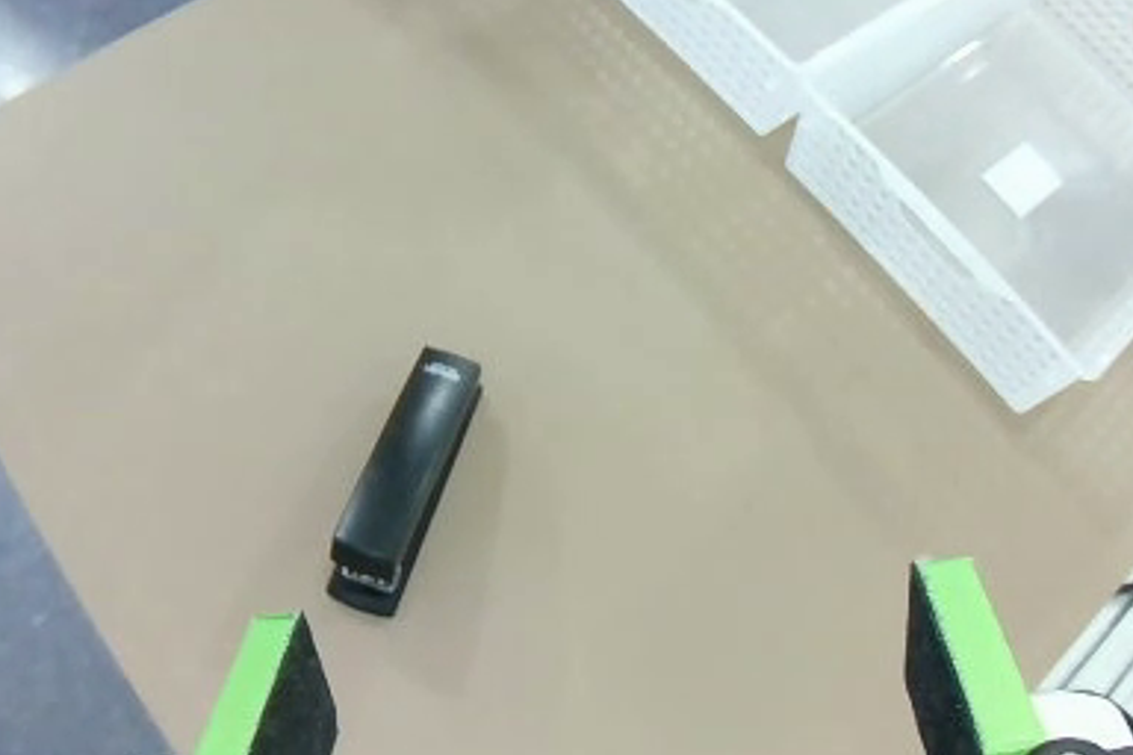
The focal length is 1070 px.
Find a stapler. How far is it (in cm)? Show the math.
Pixel: (405, 473)
Edges: (352, 605), (450, 355)
Apparent size = sqrt((450 - 352)^2 + (605 - 355)^2) = 269 px
True size ≈ 11.9 cm
Distance = focal length * true size / apparent size = 1070 * 11.9 / 269 = 47.3 cm
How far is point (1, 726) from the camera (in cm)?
123.4
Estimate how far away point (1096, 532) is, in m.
0.505
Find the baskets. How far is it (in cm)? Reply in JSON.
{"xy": [901, 48], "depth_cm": 58.4}
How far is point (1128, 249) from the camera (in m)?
0.590
